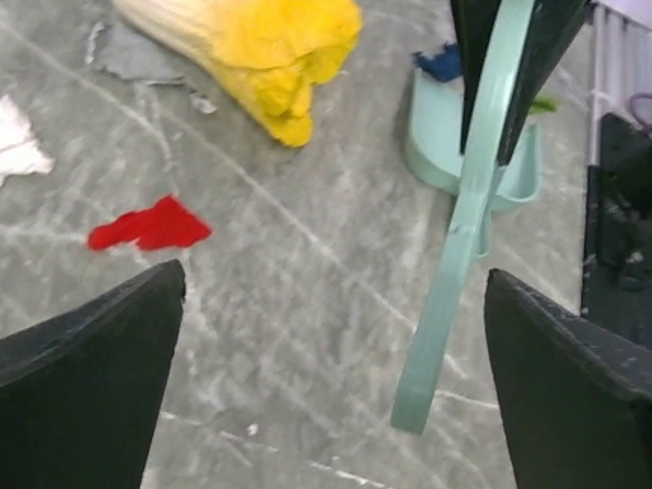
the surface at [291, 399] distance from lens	42.2 cm
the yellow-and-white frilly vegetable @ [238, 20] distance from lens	43.4 cm
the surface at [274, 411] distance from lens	41.5 cm
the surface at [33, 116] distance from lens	43.9 cm
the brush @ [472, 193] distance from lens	17.9 cm
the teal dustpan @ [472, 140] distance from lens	18.2 cm
